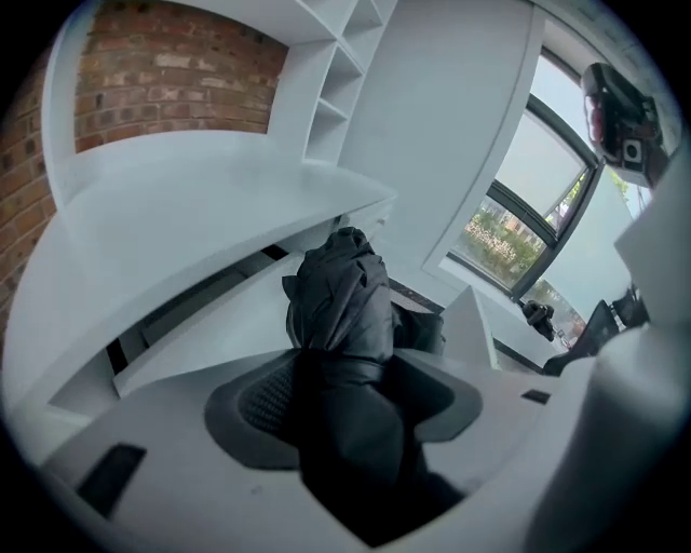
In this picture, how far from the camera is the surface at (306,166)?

Roughly 48.9 centimeters.

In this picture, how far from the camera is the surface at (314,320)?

Roughly 8.8 centimeters.

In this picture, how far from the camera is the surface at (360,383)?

Roughly 7.2 centimeters.

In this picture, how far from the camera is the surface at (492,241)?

Roughly 119.7 centimeters.

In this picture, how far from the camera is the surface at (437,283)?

Roughly 119.3 centimeters.

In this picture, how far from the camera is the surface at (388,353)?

Roughly 8.1 centimeters.

